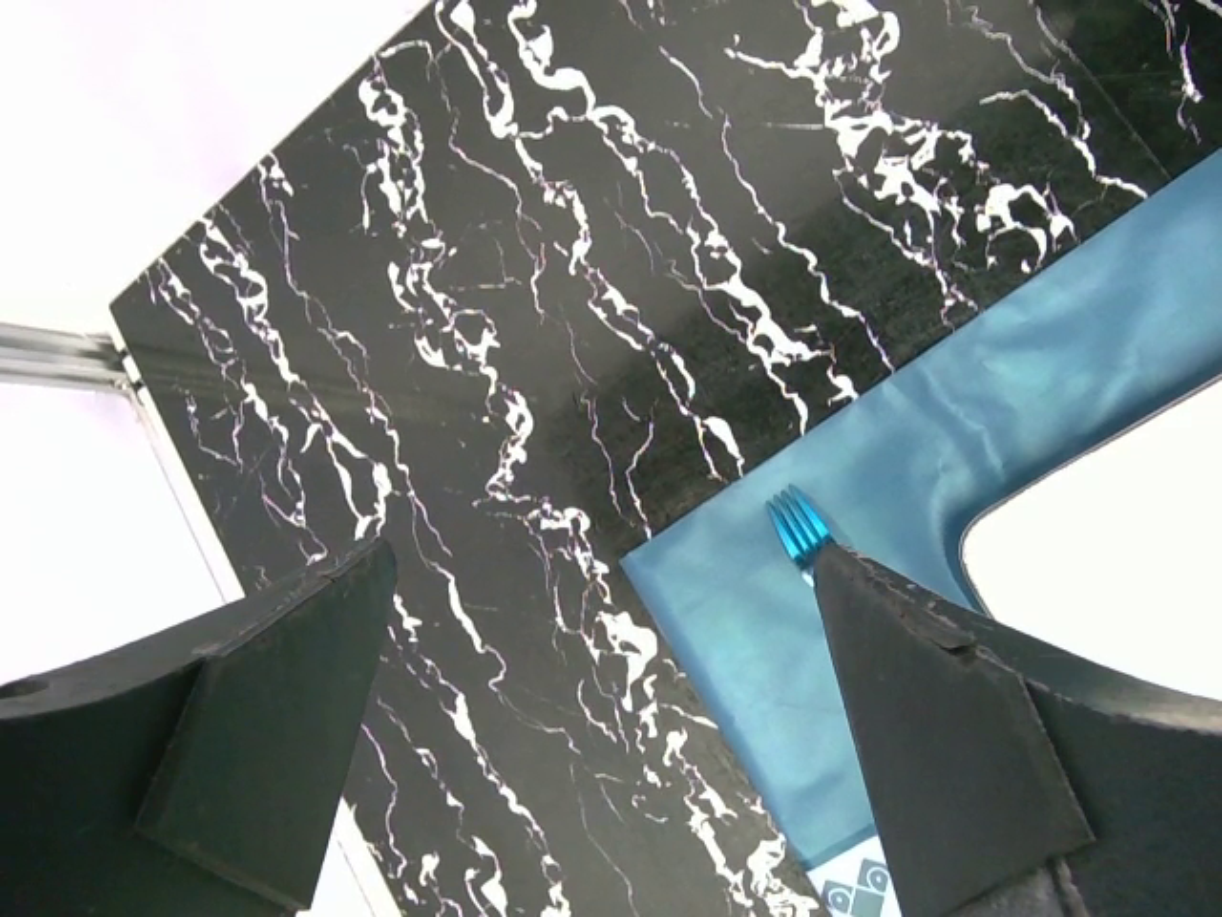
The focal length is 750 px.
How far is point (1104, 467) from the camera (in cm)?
33.2
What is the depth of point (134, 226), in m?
0.52
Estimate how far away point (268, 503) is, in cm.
51.7
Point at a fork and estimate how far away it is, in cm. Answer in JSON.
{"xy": [804, 533], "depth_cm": 39.1}
